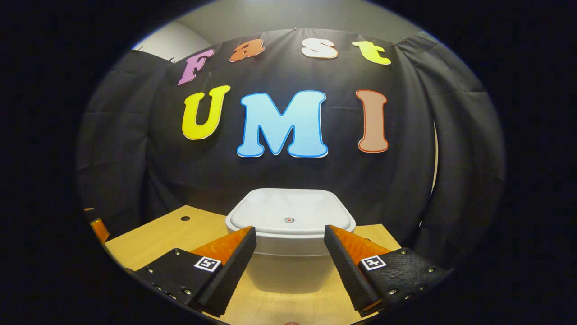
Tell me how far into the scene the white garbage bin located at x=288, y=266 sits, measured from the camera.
168 millimetres or so.

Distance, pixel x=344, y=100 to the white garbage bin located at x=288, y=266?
It comes to 597 millimetres.

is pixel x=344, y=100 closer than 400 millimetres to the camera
no

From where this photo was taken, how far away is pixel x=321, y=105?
The depth is 490 millimetres.

